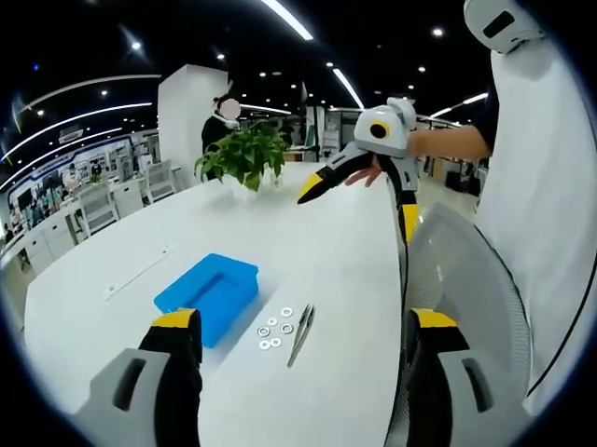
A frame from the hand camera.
farther from camera: the spot at pixel x=296, y=314 than the spot at pixel x=416, y=97? (Y/N)
N
How do the spot at pixel x=180, y=283 and the spot at pixel x=402, y=256 compare, which is closer to the camera?
spot at pixel x=180, y=283
Depth reading at the spot at pixel x=332, y=288 (cm)?
35.4
Depth check: which is nearer the camera, the spot at pixel x=426, y=179 or the spot at pixel x=260, y=385?
spot at pixel x=260, y=385
